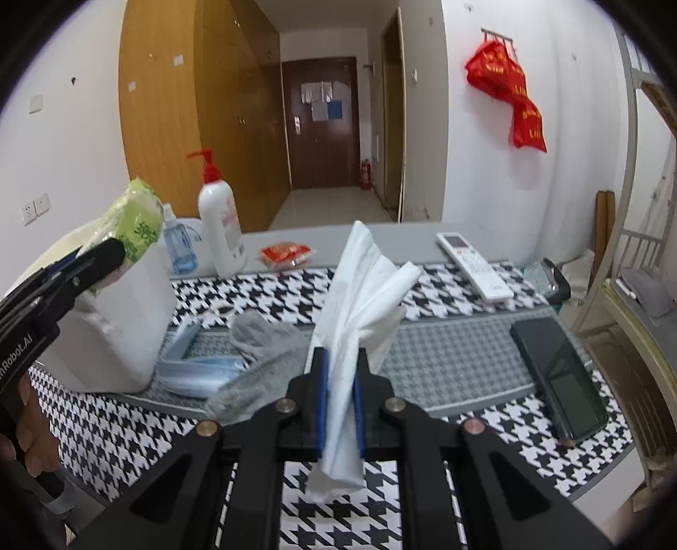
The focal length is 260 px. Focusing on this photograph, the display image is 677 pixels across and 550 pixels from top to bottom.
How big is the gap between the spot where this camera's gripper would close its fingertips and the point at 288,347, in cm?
11.8

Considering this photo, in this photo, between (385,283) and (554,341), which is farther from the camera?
(554,341)

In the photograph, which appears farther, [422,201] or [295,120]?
[295,120]

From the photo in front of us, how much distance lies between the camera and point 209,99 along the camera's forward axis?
1069mm

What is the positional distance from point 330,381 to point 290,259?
0.976 feet

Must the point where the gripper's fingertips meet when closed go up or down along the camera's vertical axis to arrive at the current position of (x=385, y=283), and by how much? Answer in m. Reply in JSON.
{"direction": "up", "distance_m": 0.039}

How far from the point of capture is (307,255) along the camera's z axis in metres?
0.399

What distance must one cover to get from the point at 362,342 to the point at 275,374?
4.95 inches

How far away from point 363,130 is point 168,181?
290.1 centimetres

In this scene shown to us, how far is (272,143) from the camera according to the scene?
256.5 cm

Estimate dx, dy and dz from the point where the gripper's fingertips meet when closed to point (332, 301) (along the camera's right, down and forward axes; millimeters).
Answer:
(-4, -29, 11)

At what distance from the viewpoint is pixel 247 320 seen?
244 mm

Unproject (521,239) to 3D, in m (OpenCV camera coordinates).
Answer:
(1.144, -0.304, 1.313)

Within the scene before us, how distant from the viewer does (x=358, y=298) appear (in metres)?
0.132

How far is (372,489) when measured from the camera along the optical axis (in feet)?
0.471

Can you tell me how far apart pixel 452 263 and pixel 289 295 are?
10.00 inches

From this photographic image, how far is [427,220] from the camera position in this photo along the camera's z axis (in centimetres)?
150.3

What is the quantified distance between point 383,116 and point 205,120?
1.897 m

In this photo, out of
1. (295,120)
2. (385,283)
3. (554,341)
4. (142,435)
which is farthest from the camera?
(295,120)

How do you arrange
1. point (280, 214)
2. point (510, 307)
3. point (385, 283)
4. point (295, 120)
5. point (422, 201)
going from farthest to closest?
point (295, 120) > point (280, 214) > point (422, 201) > point (510, 307) > point (385, 283)

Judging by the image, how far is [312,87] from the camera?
2791mm

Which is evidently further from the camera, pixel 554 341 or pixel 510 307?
pixel 510 307

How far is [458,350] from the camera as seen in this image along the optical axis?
246 mm

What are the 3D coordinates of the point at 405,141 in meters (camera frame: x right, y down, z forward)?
(0.510, -1.113, 1.705)

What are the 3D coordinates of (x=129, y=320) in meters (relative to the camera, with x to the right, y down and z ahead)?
(-0.219, 0.033, 0.205)

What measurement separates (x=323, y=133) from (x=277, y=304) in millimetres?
3645

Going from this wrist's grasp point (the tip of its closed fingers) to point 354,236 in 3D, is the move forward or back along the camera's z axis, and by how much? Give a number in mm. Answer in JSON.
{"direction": "forward", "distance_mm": 31}
